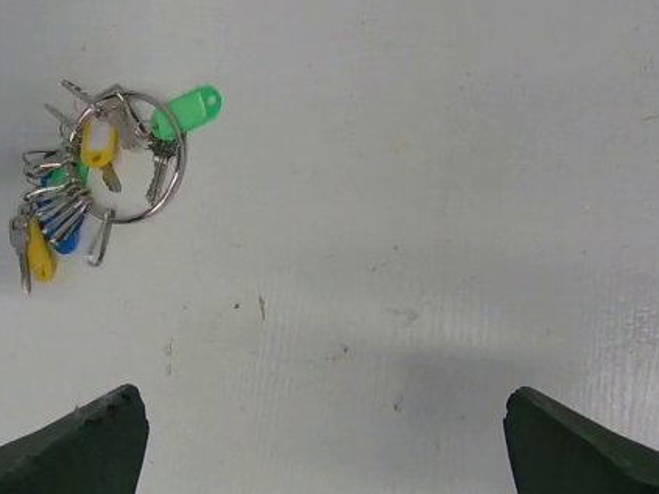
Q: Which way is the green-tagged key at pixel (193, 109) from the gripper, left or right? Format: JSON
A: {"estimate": "left"}
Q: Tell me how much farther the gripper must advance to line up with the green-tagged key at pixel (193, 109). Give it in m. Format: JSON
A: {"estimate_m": 0.260}
